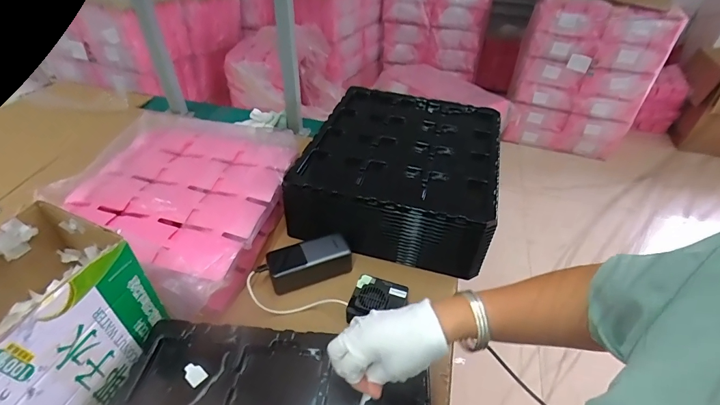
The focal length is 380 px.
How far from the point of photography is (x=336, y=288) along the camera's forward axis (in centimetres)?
63.0

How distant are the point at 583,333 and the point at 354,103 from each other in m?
0.603

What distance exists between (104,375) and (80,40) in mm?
1765

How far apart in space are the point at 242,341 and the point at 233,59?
167.4cm

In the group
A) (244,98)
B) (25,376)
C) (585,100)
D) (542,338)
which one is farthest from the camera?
(585,100)

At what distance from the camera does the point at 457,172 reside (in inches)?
25.89

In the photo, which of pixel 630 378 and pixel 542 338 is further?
pixel 542 338

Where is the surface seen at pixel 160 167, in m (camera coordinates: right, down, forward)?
(-0.353, -0.062, 0.676)

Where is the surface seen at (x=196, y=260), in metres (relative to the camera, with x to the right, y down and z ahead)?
(-0.222, 0.078, 0.518)

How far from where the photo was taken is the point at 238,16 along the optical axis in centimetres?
190.1

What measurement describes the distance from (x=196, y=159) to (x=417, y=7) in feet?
7.341

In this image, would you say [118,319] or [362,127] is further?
[362,127]

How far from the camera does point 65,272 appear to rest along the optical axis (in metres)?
0.496

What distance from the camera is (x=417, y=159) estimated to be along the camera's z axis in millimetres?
681

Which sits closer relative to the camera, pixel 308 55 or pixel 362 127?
pixel 362 127

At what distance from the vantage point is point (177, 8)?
1.704m

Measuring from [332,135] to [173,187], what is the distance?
293 millimetres

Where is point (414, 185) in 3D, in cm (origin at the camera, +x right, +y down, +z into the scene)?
(9.5, -2.9, 66.2)

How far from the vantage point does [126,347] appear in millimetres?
454

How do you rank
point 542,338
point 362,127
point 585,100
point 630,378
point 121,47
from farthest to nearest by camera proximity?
point 585,100 → point 121,47 → point 362,127 → point 542,338 → point 630,378

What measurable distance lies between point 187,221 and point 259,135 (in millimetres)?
232

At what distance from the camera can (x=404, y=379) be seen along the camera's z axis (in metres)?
0.398

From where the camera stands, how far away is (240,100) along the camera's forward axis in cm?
198.2
